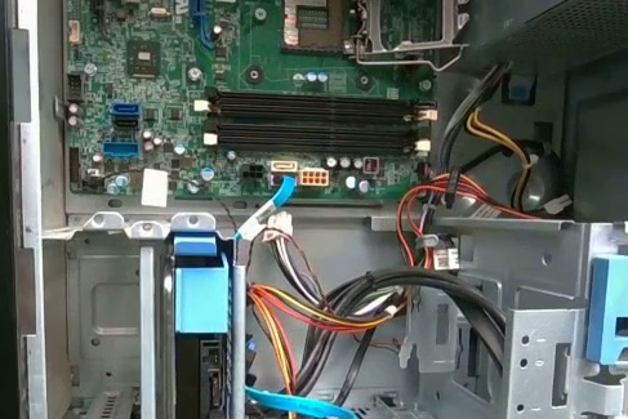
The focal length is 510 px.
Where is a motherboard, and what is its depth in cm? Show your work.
Pixel: (214, 74)
Edges: (66, 71), (432, 74)
Size in the image = √((432 − 66)² + (74 − 71)²) = 366 px
True size ≈ 24.5 cm
Depth = focal length × true size / size in the image = 510 × 24.5 / 366 = 34.1 cm
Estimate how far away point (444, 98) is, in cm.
36.4
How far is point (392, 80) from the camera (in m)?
0.348
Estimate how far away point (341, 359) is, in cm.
37.5
